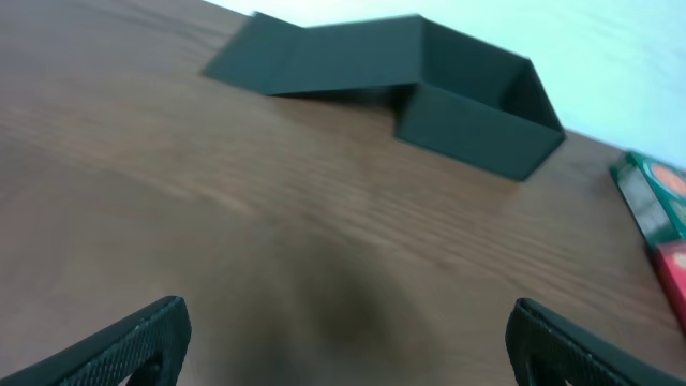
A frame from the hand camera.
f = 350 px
Input: I'd like the distance from the camera to pixel (440,311). Measure in inches.
Output: 11.5
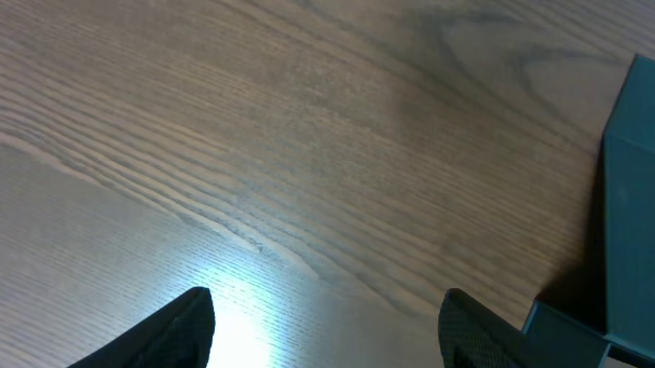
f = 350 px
Input: I'd like the distance from the camera to pixel (160,189). Measure in inches.
Output: 12.6
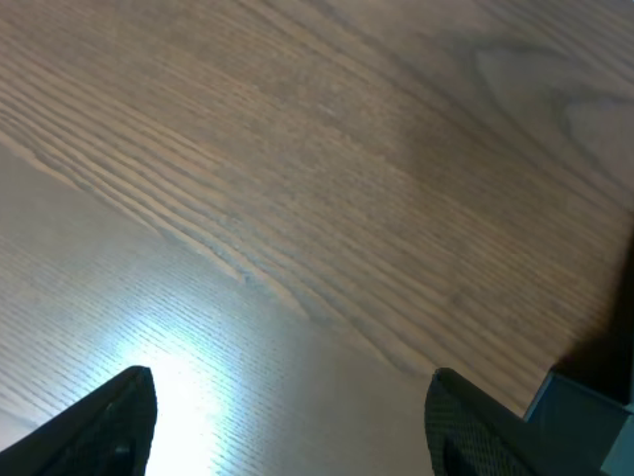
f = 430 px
Input: I'd like the distance from the camera to pixel (536,179). Measure in inches.
Output: 14.1
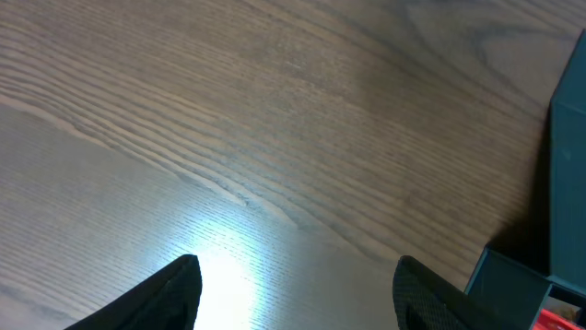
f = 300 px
Input: I'd like the distance from the camera to pixel (138,16). Measure in inches.
Output: 12.4
